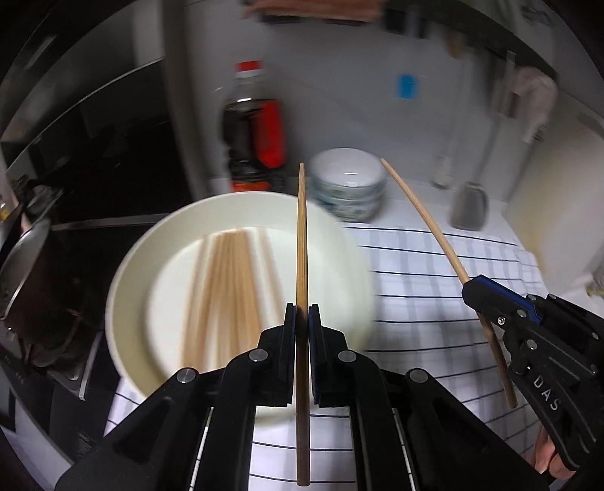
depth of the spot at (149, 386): 6.3 inches
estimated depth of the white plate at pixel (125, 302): 8.3 inches
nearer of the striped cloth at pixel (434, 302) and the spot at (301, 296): The spot at (301, 296)
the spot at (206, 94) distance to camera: 12.1 inches
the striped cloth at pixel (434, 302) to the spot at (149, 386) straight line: 14.2 inches
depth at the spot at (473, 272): 12.4 inches
